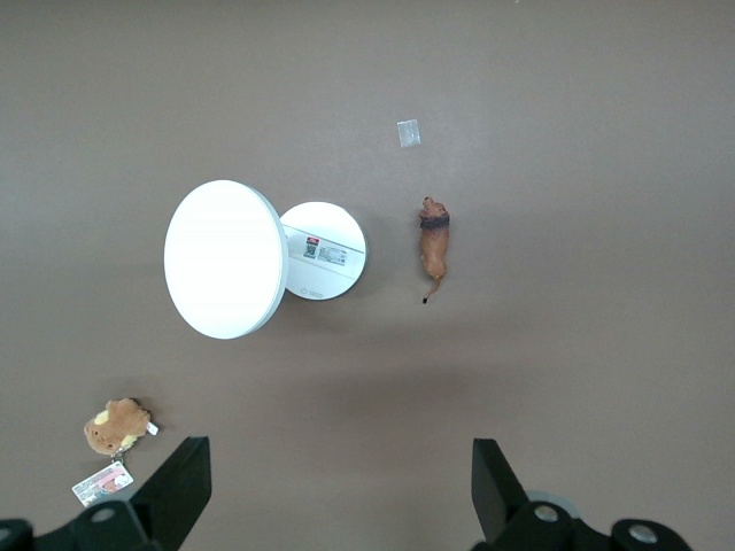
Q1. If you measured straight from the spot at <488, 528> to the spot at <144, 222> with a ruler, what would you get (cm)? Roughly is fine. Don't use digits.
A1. Fifty-seven centimetres.

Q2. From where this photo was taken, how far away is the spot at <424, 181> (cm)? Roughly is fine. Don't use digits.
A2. Fifty-five centimetres.

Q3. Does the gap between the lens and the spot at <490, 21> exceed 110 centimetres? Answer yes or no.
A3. No.

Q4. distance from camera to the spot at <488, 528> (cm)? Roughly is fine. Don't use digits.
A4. Thirteen centimetres.

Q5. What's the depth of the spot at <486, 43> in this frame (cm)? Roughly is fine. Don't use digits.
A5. Fifty-two centimetres.

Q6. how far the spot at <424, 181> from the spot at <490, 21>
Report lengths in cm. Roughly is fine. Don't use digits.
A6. Twenty centimetres.

